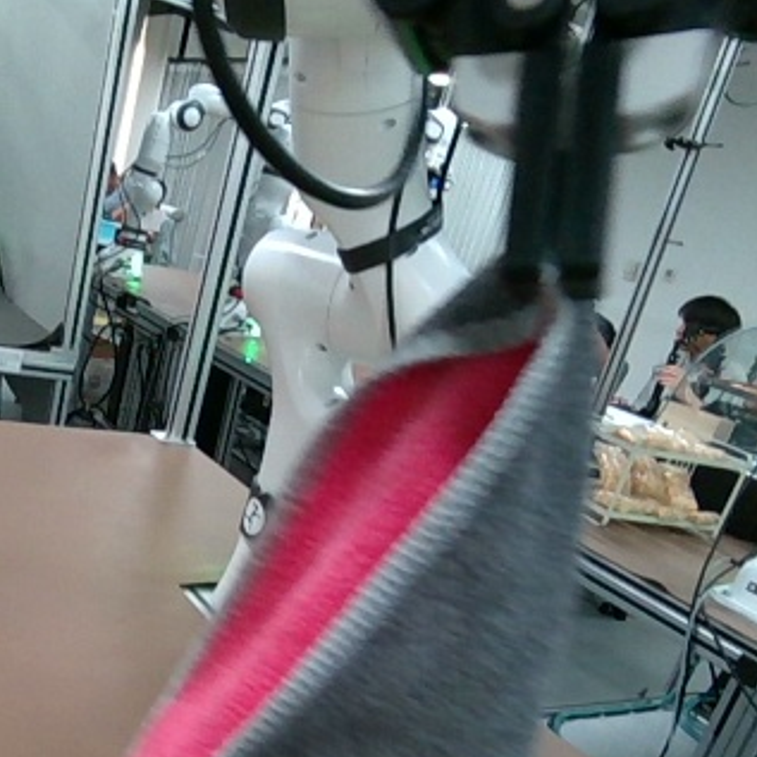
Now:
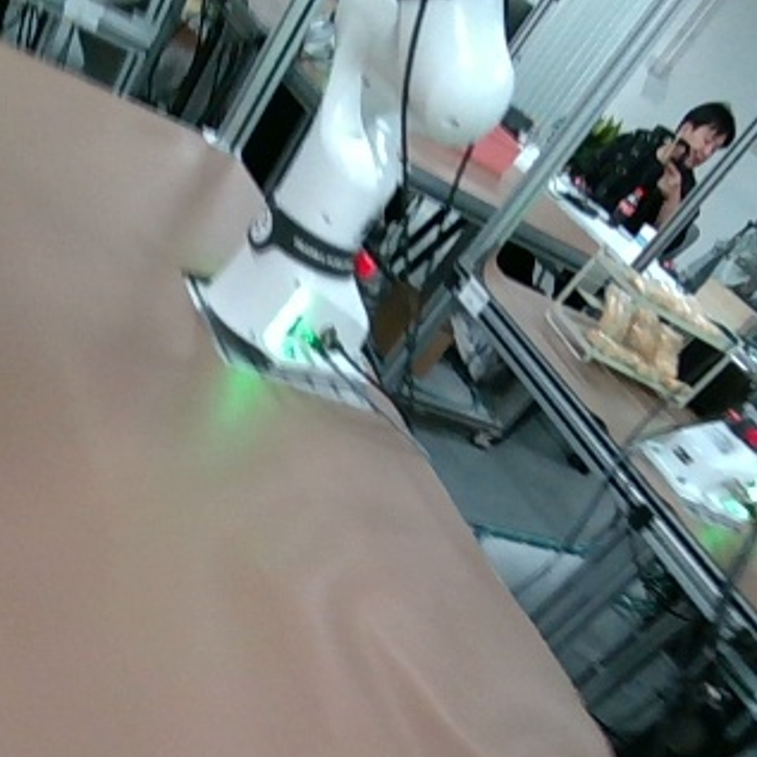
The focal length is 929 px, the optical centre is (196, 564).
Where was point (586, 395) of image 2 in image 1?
[626, 559]
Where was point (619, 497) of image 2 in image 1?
[711, 655]
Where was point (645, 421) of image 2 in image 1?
[703, 568]
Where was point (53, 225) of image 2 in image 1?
[30, 582]
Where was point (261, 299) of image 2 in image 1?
hidden
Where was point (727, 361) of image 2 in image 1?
[743, 478]
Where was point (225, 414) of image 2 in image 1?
hidden
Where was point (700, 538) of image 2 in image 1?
out of view
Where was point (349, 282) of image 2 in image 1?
hidden
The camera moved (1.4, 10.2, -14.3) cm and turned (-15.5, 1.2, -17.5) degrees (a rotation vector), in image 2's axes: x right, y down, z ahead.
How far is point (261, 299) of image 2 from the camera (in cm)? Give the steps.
Match in image 1: hidden, so can't triangulate
Depth by eye ≈ 106.0 cm
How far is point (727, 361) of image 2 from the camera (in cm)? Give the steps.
Match in image 1: (743, 478)
Lens distortion: small
Without the rotation = (743, 478) rotated by (15.5, -1.2, 17.5) degrees = (777, 395)
Parallax in x = 777 - 727 = 50 px
Pixels from centre = 777 - 196 = 581 px
Depth = (focal length * move right - pixels from centre * move ahead) / parallax = (929 * 1.4 - 581 * (-14.3)) / 50 = (1300.6 - (-8308.3)) / 50 = 9608.9 / 50 = 192.2 cm
